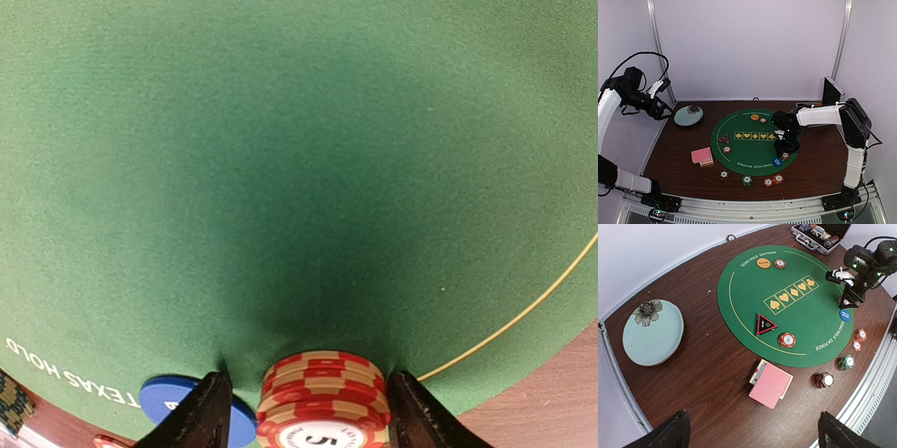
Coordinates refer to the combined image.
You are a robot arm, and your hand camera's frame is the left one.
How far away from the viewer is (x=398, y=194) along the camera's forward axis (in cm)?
6.6

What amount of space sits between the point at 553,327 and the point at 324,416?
0.271 ft

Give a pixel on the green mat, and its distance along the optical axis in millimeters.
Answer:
(280, 186), 67 millimeters

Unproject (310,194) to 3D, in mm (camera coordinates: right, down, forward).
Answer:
(1, -6, 67)

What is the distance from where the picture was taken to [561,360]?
0.299 ft

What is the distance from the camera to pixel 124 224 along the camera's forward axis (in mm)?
73

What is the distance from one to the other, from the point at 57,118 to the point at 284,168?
62 mm

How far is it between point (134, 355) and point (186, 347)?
0.024 m

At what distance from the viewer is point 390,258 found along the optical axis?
0.239 feet

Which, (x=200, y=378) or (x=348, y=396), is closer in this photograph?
(x=348, y=396)

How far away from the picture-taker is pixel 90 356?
98mm

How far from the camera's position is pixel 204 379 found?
8.4 centimetres

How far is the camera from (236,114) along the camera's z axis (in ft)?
0.200

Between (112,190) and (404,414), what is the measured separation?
102mm

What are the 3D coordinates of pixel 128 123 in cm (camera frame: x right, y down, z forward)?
(-4.0, -2.3, 6.2)

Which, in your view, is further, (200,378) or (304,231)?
(200,378)

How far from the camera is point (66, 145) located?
0.064 m
